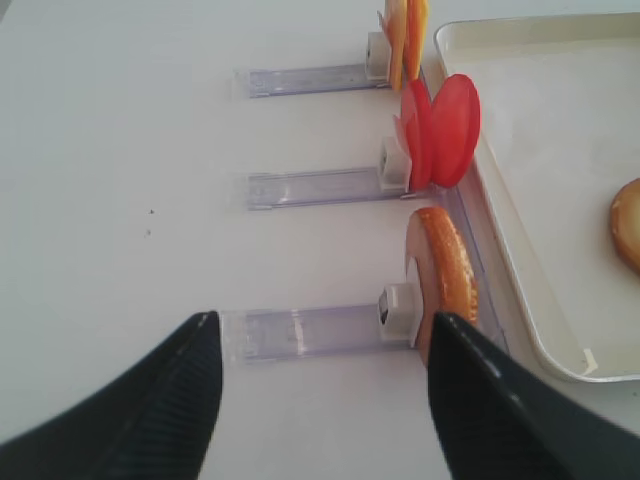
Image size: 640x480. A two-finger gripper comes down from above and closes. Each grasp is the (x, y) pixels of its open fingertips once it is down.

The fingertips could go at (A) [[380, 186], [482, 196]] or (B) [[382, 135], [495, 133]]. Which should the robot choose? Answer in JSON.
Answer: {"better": "B", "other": "misses"}

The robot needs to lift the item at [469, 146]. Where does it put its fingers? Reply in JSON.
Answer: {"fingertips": [[387, 120], [488, 136]]}

